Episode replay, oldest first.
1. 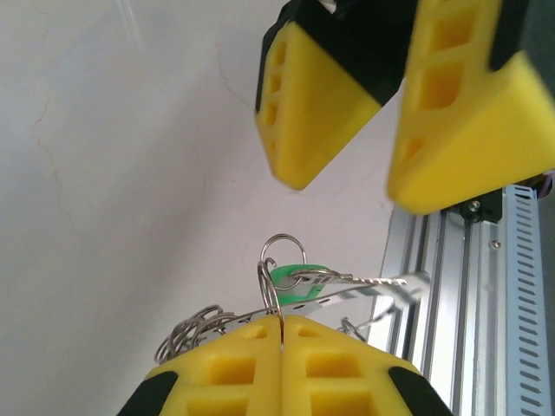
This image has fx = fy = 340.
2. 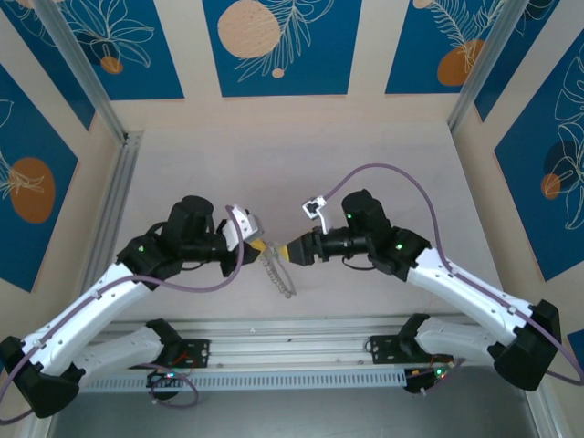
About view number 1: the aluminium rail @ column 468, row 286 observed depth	14 in
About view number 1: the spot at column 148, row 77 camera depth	20 in
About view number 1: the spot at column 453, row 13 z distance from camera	3 in
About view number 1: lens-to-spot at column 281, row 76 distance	5 in
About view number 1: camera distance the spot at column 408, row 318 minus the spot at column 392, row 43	8 in
